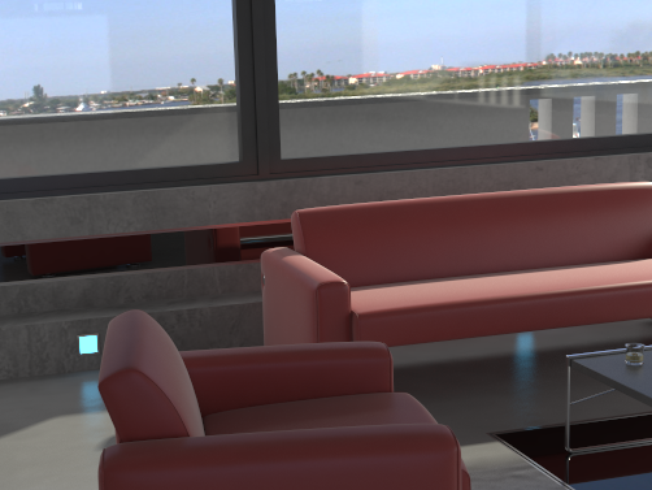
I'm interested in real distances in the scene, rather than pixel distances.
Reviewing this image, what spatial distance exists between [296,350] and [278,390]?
163 millimetres

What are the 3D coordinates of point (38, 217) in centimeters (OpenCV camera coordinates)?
(-167, -16, 660)

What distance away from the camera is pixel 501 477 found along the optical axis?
4.75 meters

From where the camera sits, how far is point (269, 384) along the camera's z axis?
4194 millimetres

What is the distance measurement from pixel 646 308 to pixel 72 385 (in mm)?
3051

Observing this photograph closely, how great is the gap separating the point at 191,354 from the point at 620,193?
11.6 feet

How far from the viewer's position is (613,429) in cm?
532

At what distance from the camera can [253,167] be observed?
706 cm

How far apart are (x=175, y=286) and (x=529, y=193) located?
2.15 metres

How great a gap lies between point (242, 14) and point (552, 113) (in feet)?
7.18

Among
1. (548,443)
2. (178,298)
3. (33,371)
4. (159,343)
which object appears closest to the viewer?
(159,343)

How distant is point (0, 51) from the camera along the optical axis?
6537 millimetres

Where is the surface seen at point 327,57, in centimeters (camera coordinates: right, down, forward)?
(1, -115, 715)

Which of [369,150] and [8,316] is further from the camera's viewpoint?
[369,150]

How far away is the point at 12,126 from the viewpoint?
662 centimetres

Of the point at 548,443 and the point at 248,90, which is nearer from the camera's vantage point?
the point at 548,443

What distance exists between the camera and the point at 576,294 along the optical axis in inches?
230

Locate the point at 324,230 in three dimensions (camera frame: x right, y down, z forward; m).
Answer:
(-0.01, -0.08, 6.30)

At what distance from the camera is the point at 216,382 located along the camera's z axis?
4166 millimetres

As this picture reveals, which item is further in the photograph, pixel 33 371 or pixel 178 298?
pixel 178 298

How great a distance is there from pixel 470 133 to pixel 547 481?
3286 mm

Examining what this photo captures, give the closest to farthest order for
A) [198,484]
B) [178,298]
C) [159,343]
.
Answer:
[198,484] → [159,343] → [178,298]

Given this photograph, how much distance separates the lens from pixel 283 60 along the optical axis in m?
7.07
